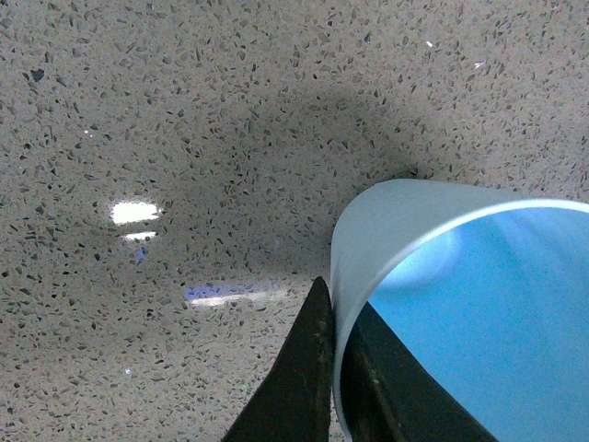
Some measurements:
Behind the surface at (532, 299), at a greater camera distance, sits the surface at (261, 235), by 2.8 centimeters.
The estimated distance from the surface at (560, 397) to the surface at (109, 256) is 15.6 centimeters.
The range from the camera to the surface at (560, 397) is 10.5 centimeters.
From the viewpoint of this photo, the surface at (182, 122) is 13.3 centimeters away.
